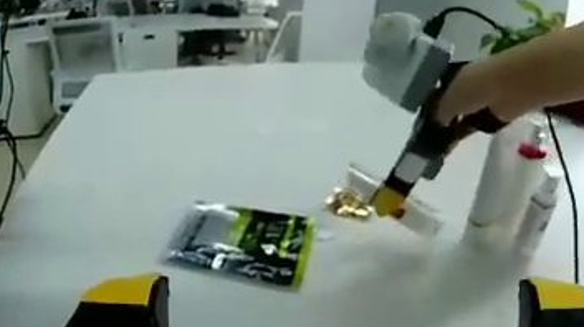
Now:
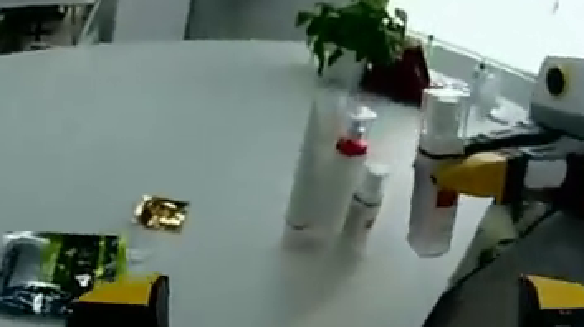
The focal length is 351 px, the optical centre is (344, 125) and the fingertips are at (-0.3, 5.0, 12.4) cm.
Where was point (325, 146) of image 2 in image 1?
[508, 149]
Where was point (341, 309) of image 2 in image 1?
[504, 302]
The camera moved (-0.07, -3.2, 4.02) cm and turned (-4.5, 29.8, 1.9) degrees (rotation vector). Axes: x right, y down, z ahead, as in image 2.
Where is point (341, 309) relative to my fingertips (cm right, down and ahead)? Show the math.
Same point in image 1: (504, 302)
Lens distortion: too large to triangulate
Estimated depth ~ 32.8 cm
Right of the camera ~ -0.3 cm
Down from the camera ~ 19.2 cm
From the fingertips = (right, down, depth) - fingertips = (-0.3, 19.2, 32.8) - (-0.3, 5.0, 12.4) = (0.0, 14.2, 20.4) cm
Is that point where the fingertips would close? no
